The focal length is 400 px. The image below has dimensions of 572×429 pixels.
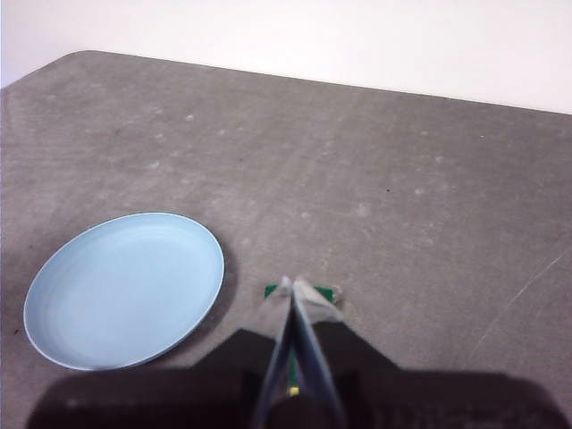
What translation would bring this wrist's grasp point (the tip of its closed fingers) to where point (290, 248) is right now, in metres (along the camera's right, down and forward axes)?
(-0.002, 0.017, 0.350)

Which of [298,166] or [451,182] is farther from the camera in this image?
[298,166]

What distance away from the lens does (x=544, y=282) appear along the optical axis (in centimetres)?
43.3

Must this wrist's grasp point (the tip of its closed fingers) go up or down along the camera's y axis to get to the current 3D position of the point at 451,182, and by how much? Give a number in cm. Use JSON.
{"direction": "up", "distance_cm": 6.9}

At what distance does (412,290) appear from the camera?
1.422 feet

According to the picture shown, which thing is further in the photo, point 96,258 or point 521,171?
point 521,171

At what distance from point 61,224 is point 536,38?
2.457 feet

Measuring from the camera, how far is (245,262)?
0.471 m

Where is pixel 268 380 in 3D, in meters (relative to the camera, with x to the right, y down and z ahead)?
(-0.005, 0.034, 0.083)

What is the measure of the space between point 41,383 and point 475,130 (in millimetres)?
668

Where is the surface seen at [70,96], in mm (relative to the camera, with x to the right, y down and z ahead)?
(-438, -229, 796)

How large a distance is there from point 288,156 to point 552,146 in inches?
15.89

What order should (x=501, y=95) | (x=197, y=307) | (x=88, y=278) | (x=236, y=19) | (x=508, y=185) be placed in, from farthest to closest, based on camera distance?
(x=236, y=19) → (x=501, y=95) → (x=508, y=185) → (x=88, y=278) → (x=197, y=307)

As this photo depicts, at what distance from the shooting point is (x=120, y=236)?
49.7cm

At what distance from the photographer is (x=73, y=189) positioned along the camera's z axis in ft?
1.913

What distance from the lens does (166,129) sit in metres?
0.694

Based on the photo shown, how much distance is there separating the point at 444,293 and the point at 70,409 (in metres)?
0.426

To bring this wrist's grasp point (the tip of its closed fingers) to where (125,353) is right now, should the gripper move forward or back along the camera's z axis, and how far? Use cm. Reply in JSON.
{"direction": "forward", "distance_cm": 25.3}

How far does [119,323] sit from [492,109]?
66.7 cm

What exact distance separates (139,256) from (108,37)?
0.692 meters

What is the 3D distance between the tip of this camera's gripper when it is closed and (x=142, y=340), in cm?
31.7

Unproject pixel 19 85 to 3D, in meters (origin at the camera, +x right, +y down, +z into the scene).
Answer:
(-0.572, -0.268, 0.843)

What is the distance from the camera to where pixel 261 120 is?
0.706m

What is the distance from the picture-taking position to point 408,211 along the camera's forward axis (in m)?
0.522

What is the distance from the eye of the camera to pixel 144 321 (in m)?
0.413

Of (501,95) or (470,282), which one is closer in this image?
(470,282)

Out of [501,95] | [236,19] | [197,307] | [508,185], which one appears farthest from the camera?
[236,19]
